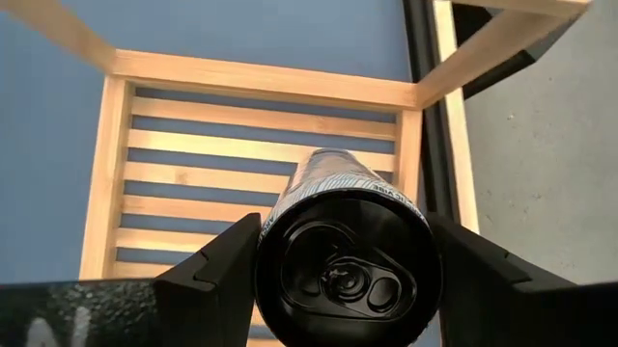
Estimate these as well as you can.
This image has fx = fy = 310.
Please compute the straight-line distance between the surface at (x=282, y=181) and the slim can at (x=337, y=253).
roughly 17.9 centimetres
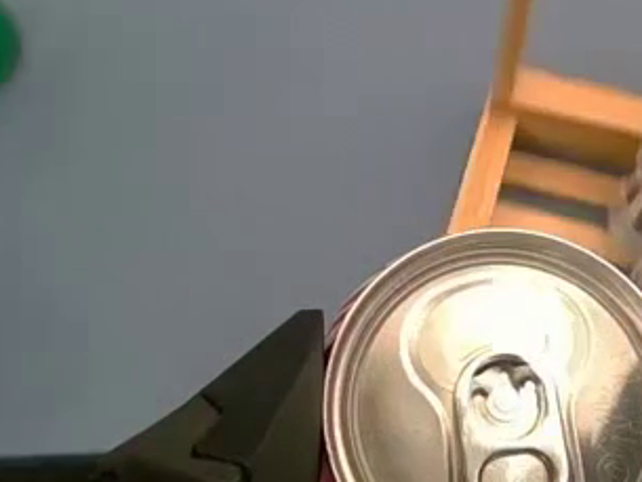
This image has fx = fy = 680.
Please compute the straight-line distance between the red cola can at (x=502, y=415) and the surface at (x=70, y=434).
roughly 22.1 centimetres
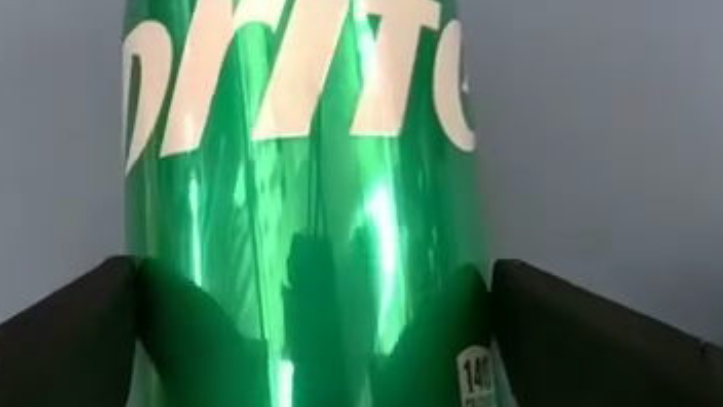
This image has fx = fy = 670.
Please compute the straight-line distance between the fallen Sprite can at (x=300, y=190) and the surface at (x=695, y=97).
roughly 8.8 centimetres
